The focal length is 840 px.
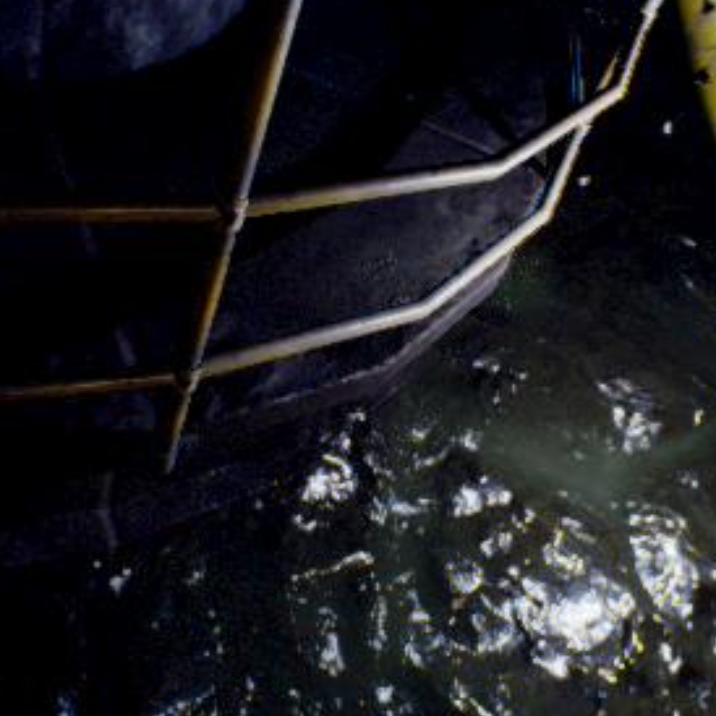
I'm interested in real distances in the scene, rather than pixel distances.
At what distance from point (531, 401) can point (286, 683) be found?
4.82ft

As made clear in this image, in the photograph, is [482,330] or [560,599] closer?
[560,599]

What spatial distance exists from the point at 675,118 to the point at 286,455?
4.45 metres

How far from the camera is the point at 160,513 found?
2618 mm

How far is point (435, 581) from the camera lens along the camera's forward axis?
287 cm

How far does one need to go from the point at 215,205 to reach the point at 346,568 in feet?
5.55

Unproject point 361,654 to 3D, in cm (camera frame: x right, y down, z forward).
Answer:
(2, 90, 272)

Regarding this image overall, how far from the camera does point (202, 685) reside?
2514 mm

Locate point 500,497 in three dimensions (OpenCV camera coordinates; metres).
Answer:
(0.51, 0.48, 3.03)

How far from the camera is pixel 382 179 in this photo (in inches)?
62.4

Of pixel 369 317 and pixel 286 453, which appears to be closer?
pixel 369 317

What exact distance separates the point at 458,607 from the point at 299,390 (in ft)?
3.55

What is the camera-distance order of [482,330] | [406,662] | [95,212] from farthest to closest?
[482,330] → [406,662] → [95,212]

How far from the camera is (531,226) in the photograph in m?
2.45

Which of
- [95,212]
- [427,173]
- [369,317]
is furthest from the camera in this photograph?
[369,317]

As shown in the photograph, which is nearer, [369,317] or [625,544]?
[369,317]

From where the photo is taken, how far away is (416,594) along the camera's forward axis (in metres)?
2.86

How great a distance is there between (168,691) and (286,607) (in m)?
0.42

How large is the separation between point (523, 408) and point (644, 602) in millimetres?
865

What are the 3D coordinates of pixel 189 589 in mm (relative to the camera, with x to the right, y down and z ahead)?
(-498, 677, 2643)

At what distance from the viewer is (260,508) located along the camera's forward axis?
2.79 metres

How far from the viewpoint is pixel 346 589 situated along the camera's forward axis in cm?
279

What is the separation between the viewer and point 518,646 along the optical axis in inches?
108
